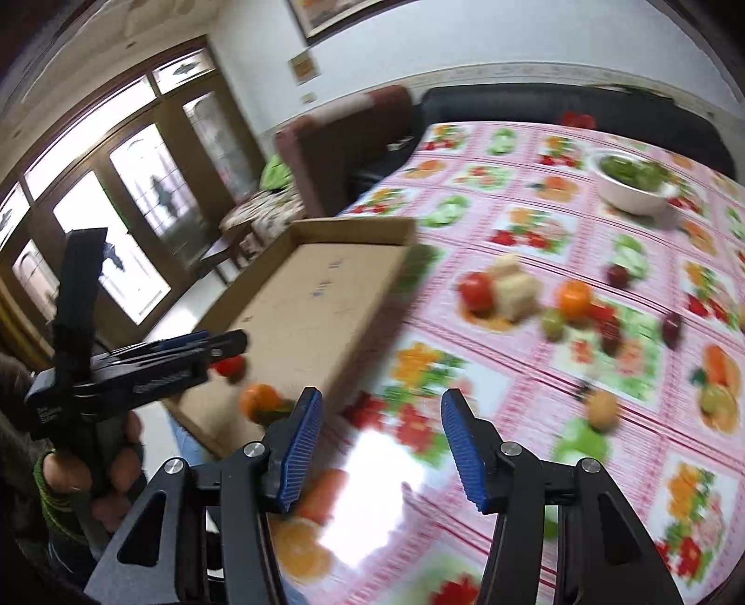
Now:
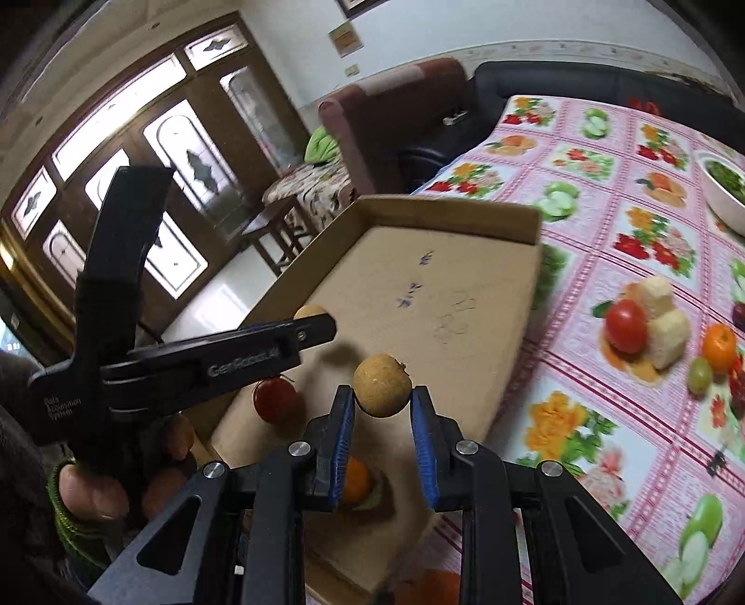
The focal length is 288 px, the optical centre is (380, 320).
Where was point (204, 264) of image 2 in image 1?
[166, 289]
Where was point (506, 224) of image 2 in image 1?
[395, 232]
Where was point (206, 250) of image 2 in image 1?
[168, 274]
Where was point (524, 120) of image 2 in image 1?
[439, 146]
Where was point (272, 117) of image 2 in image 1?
[232, 143]
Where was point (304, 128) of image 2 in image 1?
[261, 155]
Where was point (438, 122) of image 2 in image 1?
[384, 148]
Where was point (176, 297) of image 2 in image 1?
[138, 322]
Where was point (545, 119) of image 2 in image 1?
[458, 143]
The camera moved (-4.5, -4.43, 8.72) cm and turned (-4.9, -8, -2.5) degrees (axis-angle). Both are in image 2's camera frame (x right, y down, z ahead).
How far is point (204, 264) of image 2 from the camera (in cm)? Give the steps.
In image 1: (166, 289)
Lens distortion: too large to triangulate
Depth by eye ≈ 256.8 cm
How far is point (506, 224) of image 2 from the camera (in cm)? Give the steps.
In image 1: (395, 232)
Lens distortion: too large to triangulate
Depth by eye ≈ 22.9 cm
